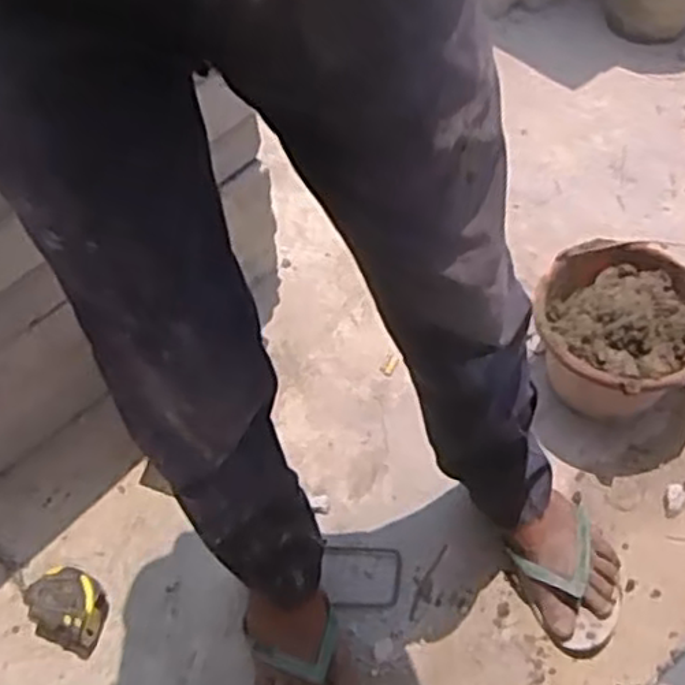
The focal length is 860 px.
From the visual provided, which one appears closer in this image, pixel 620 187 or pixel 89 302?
pixel 89 302

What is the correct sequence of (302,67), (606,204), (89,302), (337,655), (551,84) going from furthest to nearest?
(551,84)
(606,204)
(337,655)
(89,302)
(302,67)

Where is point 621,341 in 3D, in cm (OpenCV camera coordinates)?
(33.8, -0.1, 103.9)

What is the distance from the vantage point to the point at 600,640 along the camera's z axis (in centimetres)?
97.7

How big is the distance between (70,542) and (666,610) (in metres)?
0.752

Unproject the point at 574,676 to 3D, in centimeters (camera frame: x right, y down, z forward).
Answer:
(27.1, 38.9, 96.8)

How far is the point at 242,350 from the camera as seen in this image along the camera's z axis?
0.684m

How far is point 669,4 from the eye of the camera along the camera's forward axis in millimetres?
1586

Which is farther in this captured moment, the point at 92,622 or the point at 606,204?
the point at 606,204

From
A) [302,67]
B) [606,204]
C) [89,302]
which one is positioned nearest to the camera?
[302,67]

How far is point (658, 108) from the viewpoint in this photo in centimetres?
153.8

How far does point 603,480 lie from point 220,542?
21.85 inches

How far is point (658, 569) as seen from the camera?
1034 mm

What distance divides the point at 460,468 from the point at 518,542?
123 mm

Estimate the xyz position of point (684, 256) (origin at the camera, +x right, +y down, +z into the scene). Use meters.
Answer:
(0.498, -0.124, 1.258)

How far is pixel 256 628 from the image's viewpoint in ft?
3.268

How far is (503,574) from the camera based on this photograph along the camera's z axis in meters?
1.050

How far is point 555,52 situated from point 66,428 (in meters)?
1.088

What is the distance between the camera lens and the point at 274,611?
39.25 inches

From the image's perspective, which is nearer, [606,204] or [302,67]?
[302,67]

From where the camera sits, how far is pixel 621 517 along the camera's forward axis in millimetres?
1084

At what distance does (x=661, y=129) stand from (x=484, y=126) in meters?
0.997

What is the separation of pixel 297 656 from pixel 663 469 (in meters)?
0.538
